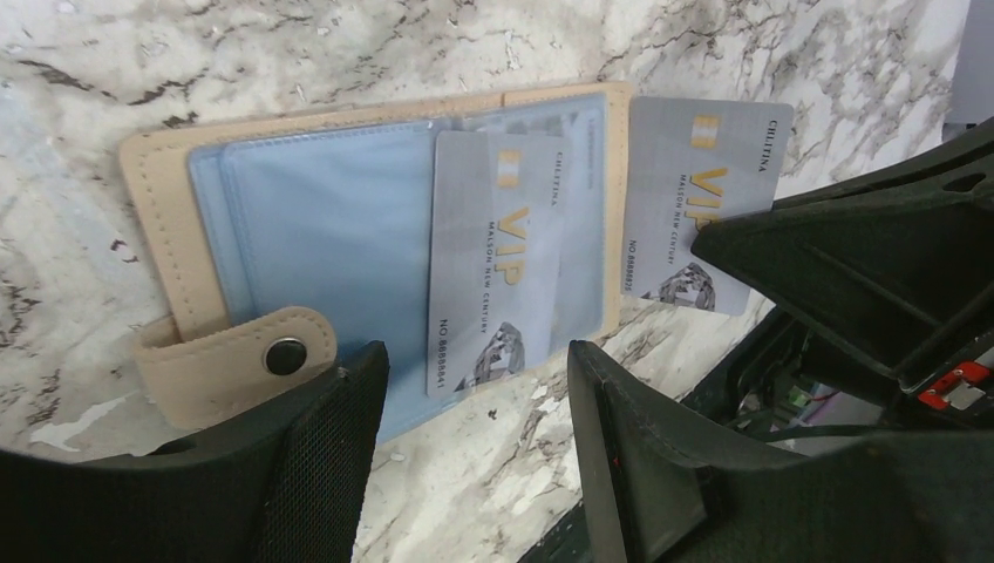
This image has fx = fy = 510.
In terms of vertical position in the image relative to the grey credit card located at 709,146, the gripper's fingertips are further down.
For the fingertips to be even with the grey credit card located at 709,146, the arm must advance 7.5 centimeters.
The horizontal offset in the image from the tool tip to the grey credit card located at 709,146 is 8.4 centimeters right.
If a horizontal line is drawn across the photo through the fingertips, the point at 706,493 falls below it.
